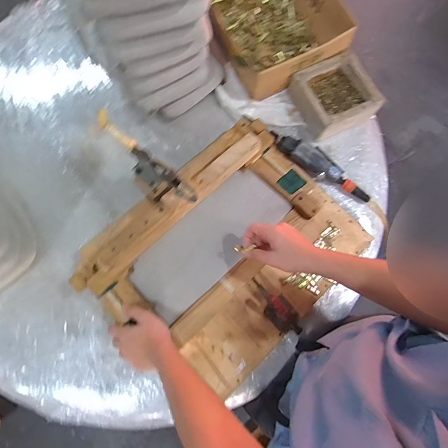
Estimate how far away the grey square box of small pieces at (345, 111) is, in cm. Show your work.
Endpoints: (299, 114), (370, 78)
Physical size ≈ 19.5 cm
Size in the image = √((370 − 299)² + (114 − 78)²) = 80 px
Focal length ≈ 320 px
Distance = focal length × physical size / size in the image = 320 × 19.5 / 80 = 78.0 cm
